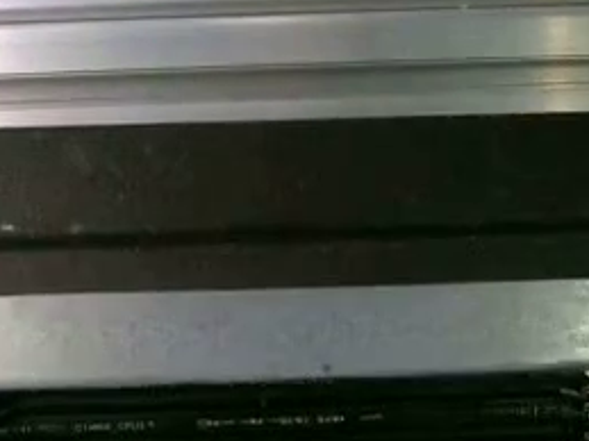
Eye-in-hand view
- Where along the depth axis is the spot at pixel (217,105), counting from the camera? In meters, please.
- The depth is 0.252 meters.
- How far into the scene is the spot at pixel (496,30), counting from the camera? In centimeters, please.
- 25.3 centimeters, roughly.
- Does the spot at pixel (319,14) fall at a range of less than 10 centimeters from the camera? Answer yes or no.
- No
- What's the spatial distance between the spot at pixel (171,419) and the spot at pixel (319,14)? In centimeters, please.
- Roughly 11.6 centimeters.
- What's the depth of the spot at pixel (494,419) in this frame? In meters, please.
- It's about 0.212 meters away.
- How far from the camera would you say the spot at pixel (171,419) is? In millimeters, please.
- It's about 210 millimeters away.
